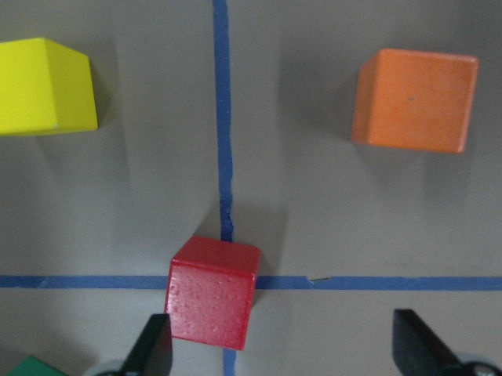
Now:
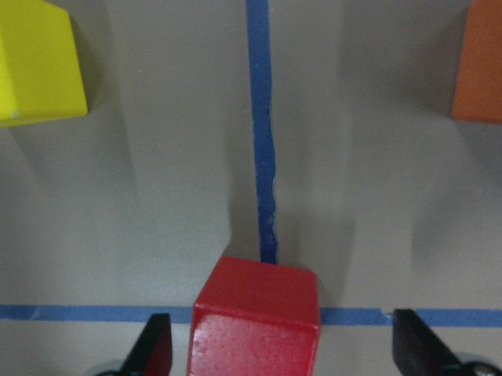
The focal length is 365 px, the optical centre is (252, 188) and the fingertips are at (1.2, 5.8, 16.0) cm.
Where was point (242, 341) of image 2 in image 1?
[204, 285]
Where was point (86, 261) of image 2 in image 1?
[88, 240]
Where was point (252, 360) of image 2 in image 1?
[210, 299]
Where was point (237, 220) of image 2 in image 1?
[204, 209]
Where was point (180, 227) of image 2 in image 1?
[162, 214]
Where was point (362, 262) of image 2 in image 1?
[293, 242]
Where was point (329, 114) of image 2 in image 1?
[270, 136]
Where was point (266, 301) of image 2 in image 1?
[221, 260]
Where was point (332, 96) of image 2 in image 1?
[272, 124]
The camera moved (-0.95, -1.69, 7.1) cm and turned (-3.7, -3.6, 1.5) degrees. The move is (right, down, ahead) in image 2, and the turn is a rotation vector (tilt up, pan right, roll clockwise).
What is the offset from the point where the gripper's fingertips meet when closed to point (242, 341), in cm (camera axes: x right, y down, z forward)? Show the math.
Match in image 1: (204, 285)
Lens distortion: small
Corrected for the turn = (204, 285) rotated by (3.7, 3.6, -1.5) degrees = (230, 261)
Shift in y = 261 - 341 = -80 px
Pixels from centre = 261 - 188 = 73 px
Depth = (focal length × move down - pixels from centre × move ahead) / shift = (365 × (-1.69) - 73 × 7.1) / (-80) = (-616.85 - 518.3) / (-80) = -1135.15 / (-80) = 14.2 cm
Right of the camera = (x - centre x) × depth / focal length = (242 - 252) × 14.2 / 365 = -0.4 cm
Down from the camera = (y - centre y) × depth / focal length = (341 - 188) × 14.2 / 365 = 6.0 cm
Offset = (right, down, depth) - fingertips = (-0.4, 6.0, 14.2) - (1.2, 5.8, 16.0) = (-1.6, 0.2, -1.8) cm
Would the fingertips close on that exact spot? yes
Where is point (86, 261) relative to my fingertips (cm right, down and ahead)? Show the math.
Match in image 1: (88, 240)
Lens distortion: small
Corrected for the turn = (88, 240) rotated by (3.7, 3.6, -1.5) degrees = (117, 219)
Shift in y = 219 - 261 = -42 px
Pixels from centre = 219 - 188 = 31 px
Depth = (focal length × move down - pixels from centre × move ahead) / shift = (365 × (-1.69) - 31 × 7.1) / (-42) = (-616.85 - 220.1) / (-42) = -836.95 / (-42) = 19.9 cm
Right of the camera = (x - centre x) × depth / focal length = (86 - 252) × 19.9 / 365 = -9.1 cm
Down from the camera = (y - centre y) × depth / focal length = (261 - 188) × 19.9 / 365 = 4.0 cm
Offset = (right, down, depth) - fingertips = (-9.1, 4.0, 19.9) - (1.2, 5.8, 16.0) = (-10.3, -1.8, 3.9) cm
Would the fingertips close on that exact spot? no
